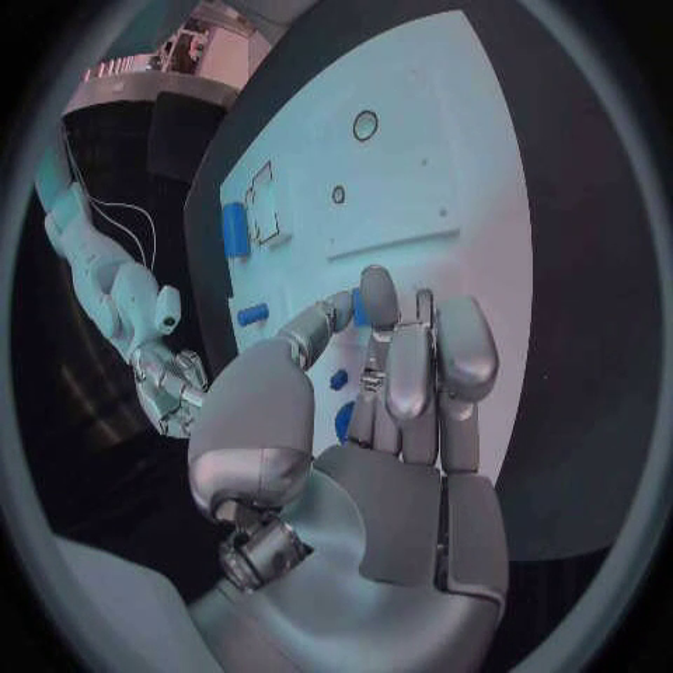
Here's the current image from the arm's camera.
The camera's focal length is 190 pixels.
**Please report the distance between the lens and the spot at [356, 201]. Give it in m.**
0.136 m.

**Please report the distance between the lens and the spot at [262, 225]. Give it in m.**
0.188 m.

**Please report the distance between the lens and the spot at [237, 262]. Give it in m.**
0.264 m.

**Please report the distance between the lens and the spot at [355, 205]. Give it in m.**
0.138 m.

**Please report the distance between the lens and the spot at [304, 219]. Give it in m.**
0.175 m.

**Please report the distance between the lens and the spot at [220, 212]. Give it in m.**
0.282 m.

